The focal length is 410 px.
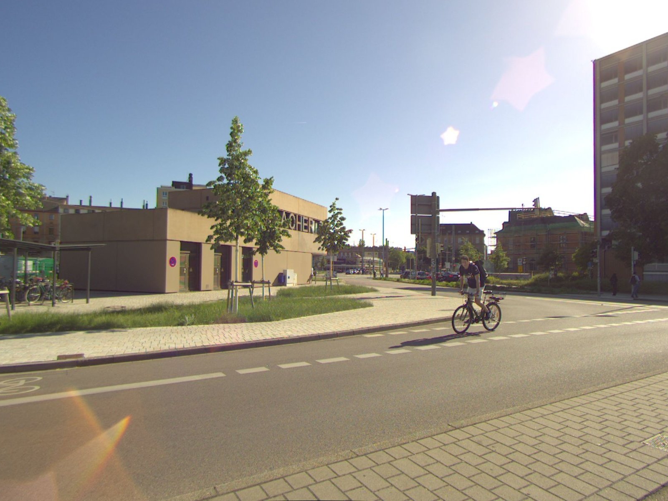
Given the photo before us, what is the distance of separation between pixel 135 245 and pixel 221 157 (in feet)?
42.5

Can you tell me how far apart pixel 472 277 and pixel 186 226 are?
18.2 m

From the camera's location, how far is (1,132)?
10.5 meters

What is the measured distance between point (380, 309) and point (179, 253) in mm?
14709

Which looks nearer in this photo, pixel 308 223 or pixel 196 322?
pixel 196 322

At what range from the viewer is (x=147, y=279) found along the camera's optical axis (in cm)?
2265

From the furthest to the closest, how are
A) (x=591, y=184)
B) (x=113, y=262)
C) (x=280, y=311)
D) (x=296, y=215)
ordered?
(x=591, y=184), (x=296, y=215), (x=113, y=262), (x=280, y=311)

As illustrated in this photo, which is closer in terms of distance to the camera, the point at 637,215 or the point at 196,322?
the point at 196,322

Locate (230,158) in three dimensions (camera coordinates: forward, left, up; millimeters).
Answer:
(12538, 3189, 2726)

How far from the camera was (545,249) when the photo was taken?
53.1m

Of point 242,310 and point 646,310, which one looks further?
point 646,310

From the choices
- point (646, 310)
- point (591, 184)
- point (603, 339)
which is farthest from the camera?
point (591, 184)

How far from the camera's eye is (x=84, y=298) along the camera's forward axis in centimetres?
1808

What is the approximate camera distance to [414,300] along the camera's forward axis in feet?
59.8

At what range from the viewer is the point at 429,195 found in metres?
26.2

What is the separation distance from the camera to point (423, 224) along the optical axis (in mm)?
26125

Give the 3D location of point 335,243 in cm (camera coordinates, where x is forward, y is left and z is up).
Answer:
(2590, -3, 44)

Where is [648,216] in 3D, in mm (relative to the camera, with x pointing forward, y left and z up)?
(44211, -32883, 3401)

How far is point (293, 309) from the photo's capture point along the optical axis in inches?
507

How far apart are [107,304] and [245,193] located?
7.93m

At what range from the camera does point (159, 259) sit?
22.3m

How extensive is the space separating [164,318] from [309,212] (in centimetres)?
2869

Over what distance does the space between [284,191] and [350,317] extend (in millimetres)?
24473
